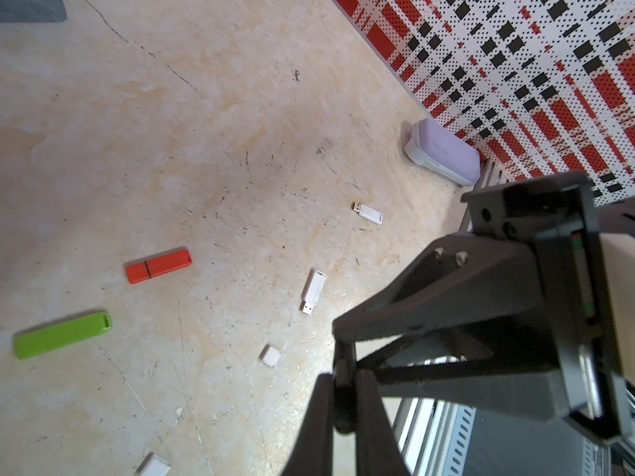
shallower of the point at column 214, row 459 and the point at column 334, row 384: The point at column 334, row 384.
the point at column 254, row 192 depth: 0.358 metres.
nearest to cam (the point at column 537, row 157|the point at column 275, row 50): The point at column 275, row 50.
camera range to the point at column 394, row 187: 0.465 metres.
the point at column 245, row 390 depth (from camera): 0.302 metres.
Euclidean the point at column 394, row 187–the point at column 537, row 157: 0.386 metres.
